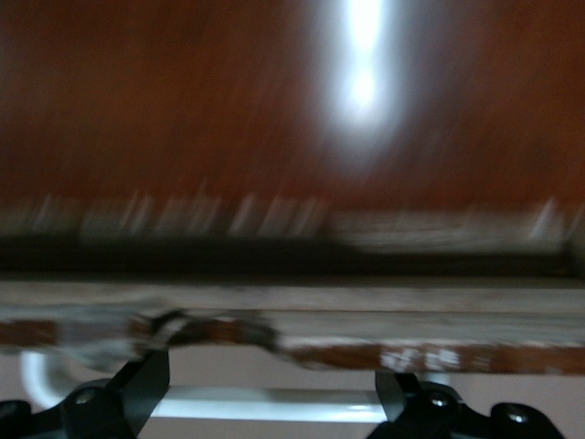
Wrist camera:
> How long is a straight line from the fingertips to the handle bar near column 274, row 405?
Close to 2.0 cm.
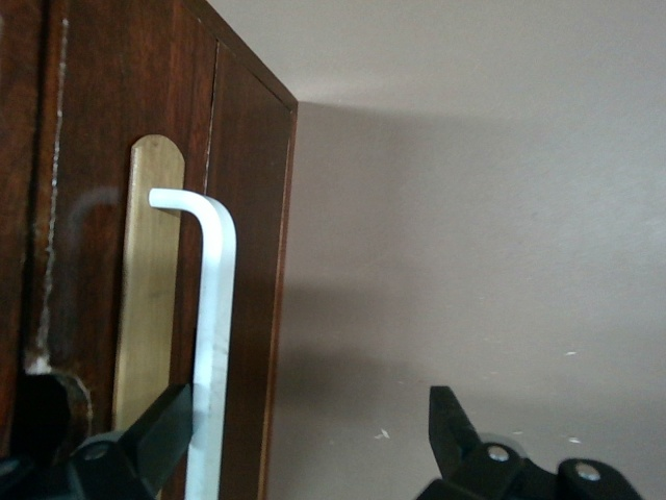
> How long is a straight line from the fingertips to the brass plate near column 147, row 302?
Close to 7.6 cm.
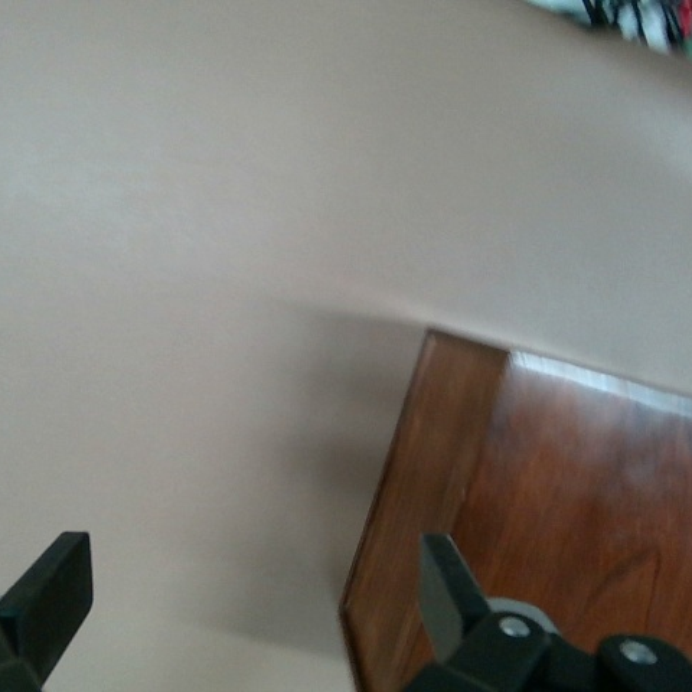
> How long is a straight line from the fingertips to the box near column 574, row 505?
Close to 34.5 cm.
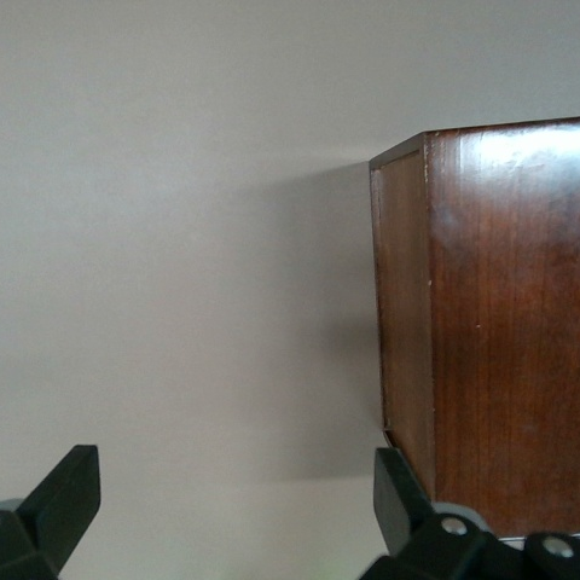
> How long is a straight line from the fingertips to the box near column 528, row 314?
Close to 30.2 cm.
